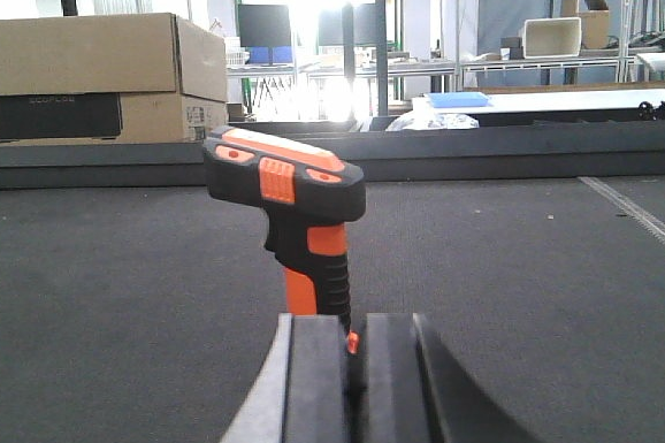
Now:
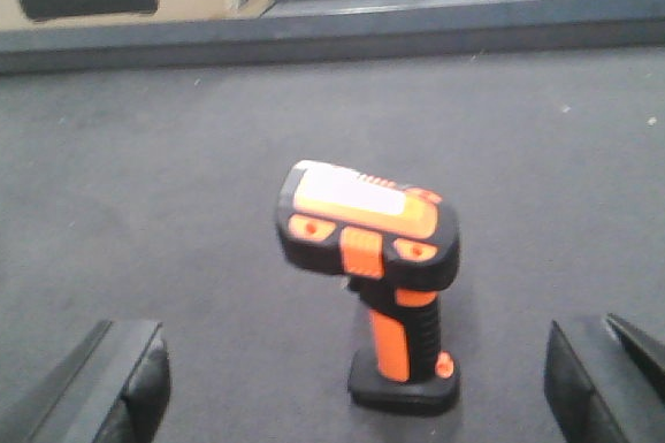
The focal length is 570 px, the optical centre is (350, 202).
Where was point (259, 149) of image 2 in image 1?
[197, 234]
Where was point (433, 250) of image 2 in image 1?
[338, 178]
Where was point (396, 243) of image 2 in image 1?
[306, 170]
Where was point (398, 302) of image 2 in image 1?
[310, 248]
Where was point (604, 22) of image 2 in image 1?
[509, 156]
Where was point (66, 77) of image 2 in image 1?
[17, 192]
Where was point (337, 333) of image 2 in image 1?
[253, 350]
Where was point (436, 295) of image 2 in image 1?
[345, 250]
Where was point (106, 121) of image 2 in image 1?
[49, 218]
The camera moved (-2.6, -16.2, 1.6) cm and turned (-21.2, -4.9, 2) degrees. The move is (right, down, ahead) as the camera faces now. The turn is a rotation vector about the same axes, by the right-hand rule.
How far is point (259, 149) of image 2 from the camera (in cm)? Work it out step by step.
Same point in image 1: (197, 234)
Lens distortion: small
Without the rotation = (197, 234) rotated by (21.2, 4.9, -2) degrees = (240, 23)
Shift in y = 23 - 149 = -126 px
Pixels from centre = 23 - 202 = -179 px
Depth = (focal length * move down - pixels from centre * move ahead) / shift = (570 * (-16.2) - (-179) * 1.6) / (-126) = (-9234 - (-286.4)) / (-126) = -8947.6 / (-126) = 71.0 cm
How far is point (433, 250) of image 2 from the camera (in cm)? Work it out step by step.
Same point in image 1: (338, 178)
Lens distortion: small
Without the rotation = (338, 178) rotated by (21.2, 4.9, -2) degrees = (384, -48)
Shift in y = -48 - 250 = -298 px
Pixels from centre = -48 - 202 = -250 px
Depth = (focal length * move down - pixels from centre * move ahead) / shift = (570 * (-16.2) - (-250) * 1.6) / (-298) = (-9234 - (-400)) / (-298) = -8834 / (-298) = 29.6 cm
